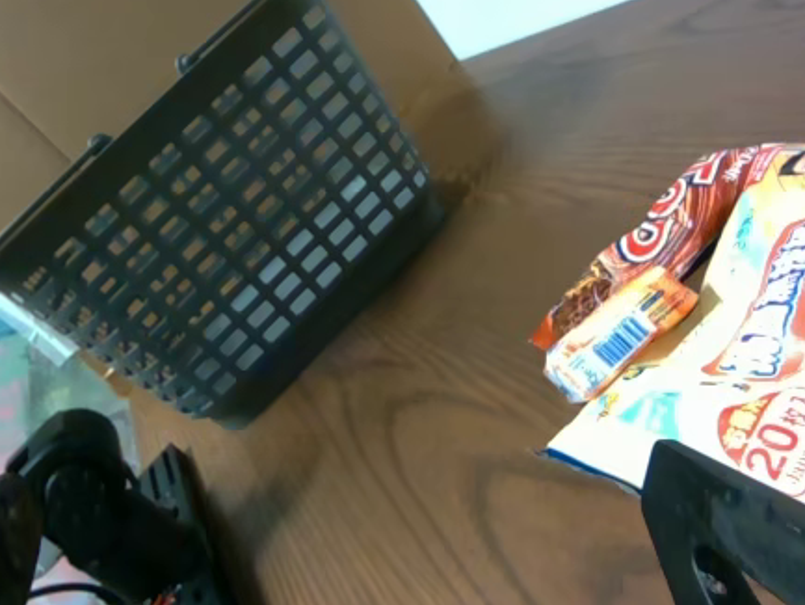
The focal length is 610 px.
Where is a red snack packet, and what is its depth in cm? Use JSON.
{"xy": [679, 231], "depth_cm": 33.8}
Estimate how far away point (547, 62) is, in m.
0.750
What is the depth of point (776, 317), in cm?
23.8
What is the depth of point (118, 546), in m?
0.388
